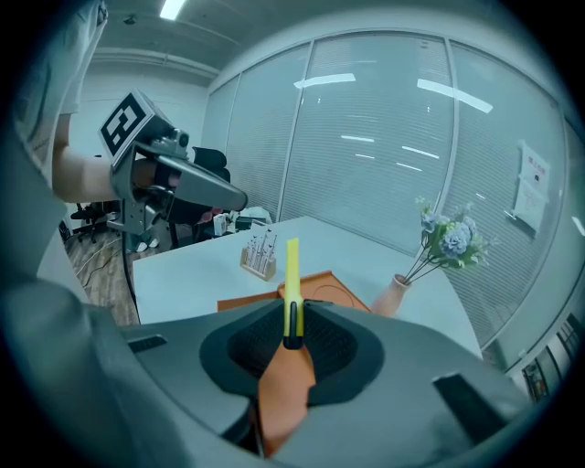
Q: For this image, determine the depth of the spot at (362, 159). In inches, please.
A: 29.8
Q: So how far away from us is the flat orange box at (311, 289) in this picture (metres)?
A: 0.269
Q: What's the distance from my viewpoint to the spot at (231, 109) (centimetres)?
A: 139.4
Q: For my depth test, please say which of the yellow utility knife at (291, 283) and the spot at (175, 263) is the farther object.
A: spot at (175, 263)
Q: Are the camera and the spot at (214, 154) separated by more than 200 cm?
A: no
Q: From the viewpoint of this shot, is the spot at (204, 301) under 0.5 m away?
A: yes
